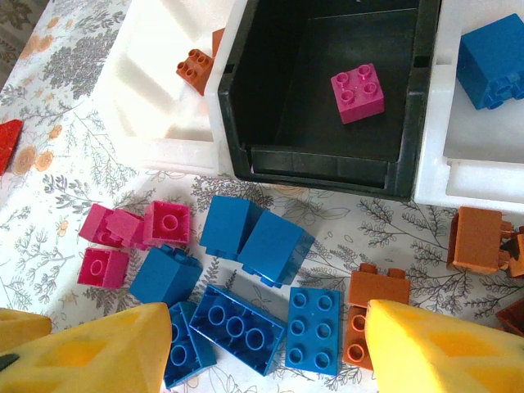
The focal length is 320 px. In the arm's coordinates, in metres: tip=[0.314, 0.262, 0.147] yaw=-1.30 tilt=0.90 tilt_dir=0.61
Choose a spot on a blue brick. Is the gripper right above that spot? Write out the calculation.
Blue brick: at (491, 60)
Where the gripper would land: (340, 321)
Offset right in the image ≈ 0.107 m
Offset up in the image ≈ 0.140 m
Image right, in the arm's axes = (cos(yaw), sin(yaw)) = (cos(-1.30), sin(-1.30)) = (0.267, -0.964)
Image up, in the arm's axes = (-sin(yaw), cos(yaw)) = (0.964, 0.267)
Move = offset right × image right + offset up × image up = 0.107 × (0.267, -0.964) + 0.140 × (0.964, 0.267) = (0.164, -0.066) m
Goal = tip + move = (0.314, 0.262) + (0.164, -0.066) = (0.478, 0.196) m
Length of the move = √(0.164² + (-0.066)²) = 0.177 m
Lined up (within 0.02 m)? 0.177 ≥ 0.02, so no
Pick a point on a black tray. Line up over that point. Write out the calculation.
Black tray: at (327, 155)
Where the gripper would land: (340, 321)
Offset right in the image ≈ 0.008 m (as if seen from straight overhead; perspective puts the point's pixel left of the landing spot)
Offset up in the image ≈ 0.094 m
Image right, in the arm's axes = (cos(yaw), sin(yaw)) = (cos(-1.30), sin(-1.30)) = (0.267, -0.964)
Image up, in the arm's axes = (-sin(yaw), cos(yaw)) = (0.964, 0.267)
Move = offset right × image right + offset up × image up = 0.008 × (0.267, -0.964) + 0.094 × (0.964, 0.267) = (0.093, 0.017) m
Goal = tip + move = (0.314, 0.262) + (0.093, 0.017) = (0.407, 0.279) m
Length of the move = √(0.093² + 0.017²) = 0.095 m
Already lined up (within 0.02 m)? 0.095 ≥ 0.02, so no
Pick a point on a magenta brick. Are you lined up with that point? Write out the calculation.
Magenta brick: at (358, 92)
Where the gripper would land: (340, 321)
Offset right in the image ≈ 0.030 m
Offset up in the image ≈ 0.152 m
Image right, in the arm's axes = (cos(yaw), sin(yaw)) = (cos(-1.30), sin(-1.30)) = (0.267, -0.964)
Image up, in the arm's axes = (-sin(yaw), cos(yaw)) = (0.964, 0.267)
Move = offset right × image right + offset up × image up = 0.030 × (0.267, -0.964) + 0.152 × (0.964, 0.267) = (0.155, 0.012) m
Goal = tip + move = (0.314, 0.262) + (0.155, 0.012) = (0.469, 0.274) m
Length of the move = √(0.155² + 0.012²) = 0.155 m
Lined up (within 0.02 m)? 0.155 ≥ 0.02, so no
